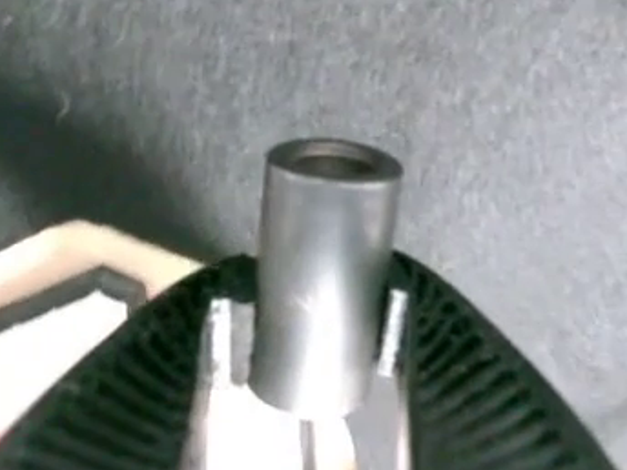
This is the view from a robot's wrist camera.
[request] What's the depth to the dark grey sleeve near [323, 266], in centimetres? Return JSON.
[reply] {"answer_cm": 11.0}
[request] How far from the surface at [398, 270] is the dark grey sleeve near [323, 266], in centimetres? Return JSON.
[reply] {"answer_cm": 1.8}
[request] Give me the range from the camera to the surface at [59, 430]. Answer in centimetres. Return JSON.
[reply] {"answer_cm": 9.2}
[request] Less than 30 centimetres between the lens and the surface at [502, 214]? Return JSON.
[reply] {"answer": true}
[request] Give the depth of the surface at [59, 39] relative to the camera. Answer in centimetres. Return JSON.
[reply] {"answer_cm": 18.7}
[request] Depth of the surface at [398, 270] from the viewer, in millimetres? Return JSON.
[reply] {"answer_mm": 125}
